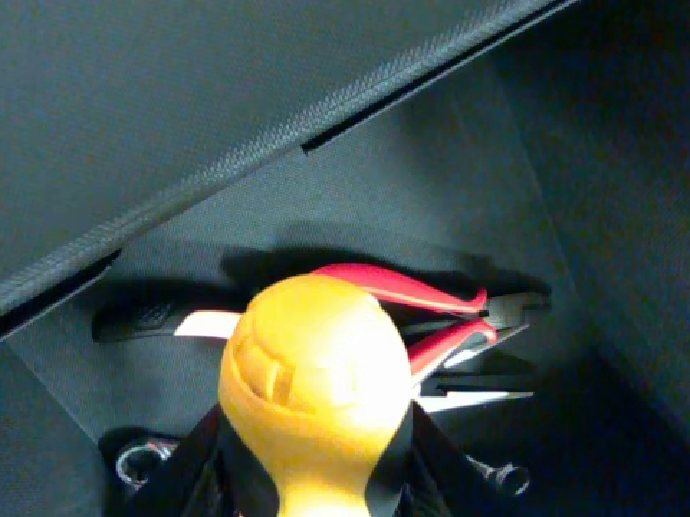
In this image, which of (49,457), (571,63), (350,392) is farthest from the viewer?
(49,457)

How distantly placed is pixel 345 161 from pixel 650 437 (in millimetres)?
161

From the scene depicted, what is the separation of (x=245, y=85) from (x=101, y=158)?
27mm

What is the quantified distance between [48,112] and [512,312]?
0.527ft

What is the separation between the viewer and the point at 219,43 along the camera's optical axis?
7.7cm

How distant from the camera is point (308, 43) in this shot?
77mm

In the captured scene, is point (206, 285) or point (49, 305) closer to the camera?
point (49, 305)

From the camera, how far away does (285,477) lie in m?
0.07

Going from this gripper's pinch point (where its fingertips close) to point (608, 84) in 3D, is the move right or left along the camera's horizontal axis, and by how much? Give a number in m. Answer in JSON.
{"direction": "right", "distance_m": 0.070}

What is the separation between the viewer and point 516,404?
0.657ft

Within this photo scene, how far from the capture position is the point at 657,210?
123 millimetres

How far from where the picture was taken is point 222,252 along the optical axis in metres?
0.16

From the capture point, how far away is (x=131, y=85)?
0.08 meters

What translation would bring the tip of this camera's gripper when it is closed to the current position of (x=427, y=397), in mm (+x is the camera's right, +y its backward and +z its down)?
(37, -82, 18)

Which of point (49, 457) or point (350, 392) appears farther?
point (49, 457)

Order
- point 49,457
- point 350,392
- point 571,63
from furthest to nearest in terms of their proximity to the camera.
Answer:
1. point 49,457
2. point 571,63
3. point 350,392

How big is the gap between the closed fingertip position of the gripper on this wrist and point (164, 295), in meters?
0.09

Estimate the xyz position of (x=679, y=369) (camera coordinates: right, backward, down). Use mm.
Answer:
(106, -153, 35)

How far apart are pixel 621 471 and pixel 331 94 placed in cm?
19.3

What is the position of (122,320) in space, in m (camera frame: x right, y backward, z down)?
(-0.071, -0.145, 0.020)

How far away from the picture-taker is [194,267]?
0.16m

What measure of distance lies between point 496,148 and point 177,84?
122mm

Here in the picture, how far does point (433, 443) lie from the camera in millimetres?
73

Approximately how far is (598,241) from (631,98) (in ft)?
0.19

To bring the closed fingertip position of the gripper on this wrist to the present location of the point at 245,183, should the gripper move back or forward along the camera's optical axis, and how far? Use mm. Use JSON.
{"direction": "forward", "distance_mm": 59}

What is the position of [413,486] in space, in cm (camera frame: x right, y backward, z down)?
(1.1, -7.8, 3.8)

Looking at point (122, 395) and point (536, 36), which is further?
point (122, 395)
